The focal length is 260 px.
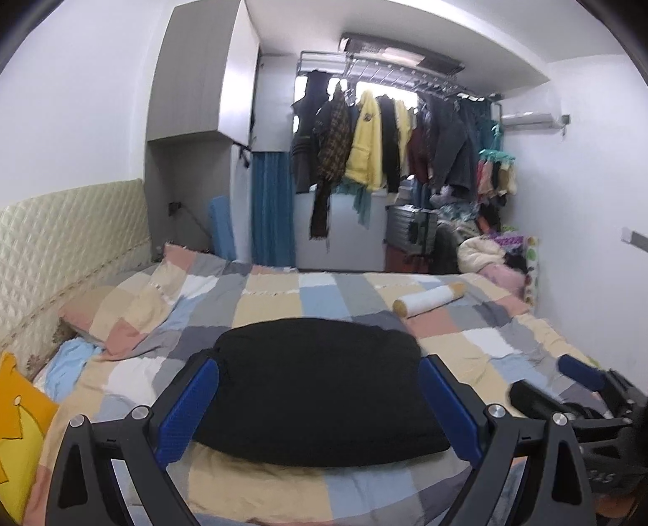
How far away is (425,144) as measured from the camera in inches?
66.72

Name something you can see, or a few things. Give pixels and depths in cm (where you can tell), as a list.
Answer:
- yellow cushion [13, 426]
- black garment [318, 389]: 36.5 cm
- padded headboard [59, 243]
- checked bed cover [281, 297]: 98.0 cm

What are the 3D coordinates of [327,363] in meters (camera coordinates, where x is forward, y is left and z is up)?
(0.423, -0.007, -0.175)

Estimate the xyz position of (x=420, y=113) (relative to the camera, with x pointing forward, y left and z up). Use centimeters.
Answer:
(160.4, -72.7, 114.7)

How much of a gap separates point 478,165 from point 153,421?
7.019 ft

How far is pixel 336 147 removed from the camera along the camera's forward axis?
4.536 ft

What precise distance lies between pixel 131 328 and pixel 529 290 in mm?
2434

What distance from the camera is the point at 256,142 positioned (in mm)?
2107

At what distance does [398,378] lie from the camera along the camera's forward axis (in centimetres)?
41.0

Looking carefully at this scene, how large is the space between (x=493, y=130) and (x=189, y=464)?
265.9 centimetres

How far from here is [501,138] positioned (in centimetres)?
180.9

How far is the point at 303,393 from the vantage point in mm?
357

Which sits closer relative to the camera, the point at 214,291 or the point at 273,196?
the point at 214,291

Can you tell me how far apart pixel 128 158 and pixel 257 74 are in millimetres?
1521

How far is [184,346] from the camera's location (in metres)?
0.63

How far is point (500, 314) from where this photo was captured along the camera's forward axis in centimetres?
86.4

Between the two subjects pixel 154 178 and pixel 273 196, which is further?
pixel 273 196

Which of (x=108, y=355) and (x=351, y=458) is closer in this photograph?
(x=351, y=458)
